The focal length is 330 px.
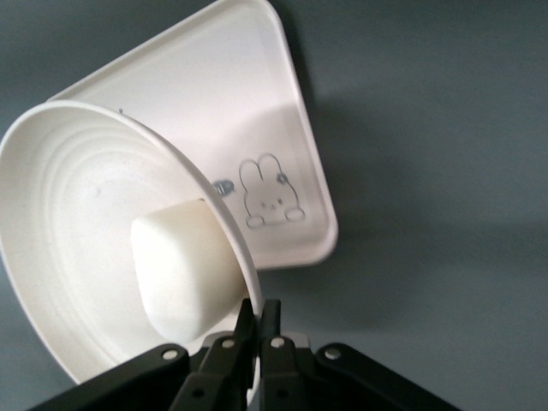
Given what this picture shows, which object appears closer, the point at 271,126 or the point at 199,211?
the point at 199,211

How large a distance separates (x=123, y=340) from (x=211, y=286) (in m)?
0.11

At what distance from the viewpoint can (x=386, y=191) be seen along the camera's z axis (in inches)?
9.94

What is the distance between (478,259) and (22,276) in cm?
31.3

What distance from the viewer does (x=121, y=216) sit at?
19.1 cm

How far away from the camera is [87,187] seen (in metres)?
0.19

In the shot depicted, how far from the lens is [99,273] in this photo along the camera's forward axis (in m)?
0.21

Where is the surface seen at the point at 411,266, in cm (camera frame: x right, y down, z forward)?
(10.7, 4.8, 26.3)

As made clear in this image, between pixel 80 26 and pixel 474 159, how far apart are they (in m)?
0.37

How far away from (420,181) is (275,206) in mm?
119

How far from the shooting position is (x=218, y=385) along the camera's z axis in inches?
3.49

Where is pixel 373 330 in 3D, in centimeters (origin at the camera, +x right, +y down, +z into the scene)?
(8.7, 11.0, 29.3)

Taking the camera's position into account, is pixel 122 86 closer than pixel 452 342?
No

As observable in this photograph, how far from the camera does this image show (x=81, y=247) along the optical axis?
0.695 feet

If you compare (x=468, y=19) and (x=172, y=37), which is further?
(x=172, y=37)

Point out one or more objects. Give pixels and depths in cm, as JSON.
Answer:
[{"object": "bun", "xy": [184, 270], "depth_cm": 14.8}, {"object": "plate", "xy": [77, 248], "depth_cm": 21.3}, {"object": "tray", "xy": [257, 111], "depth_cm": 27.2}]

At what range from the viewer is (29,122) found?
0.16 m

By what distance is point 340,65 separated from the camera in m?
0.24
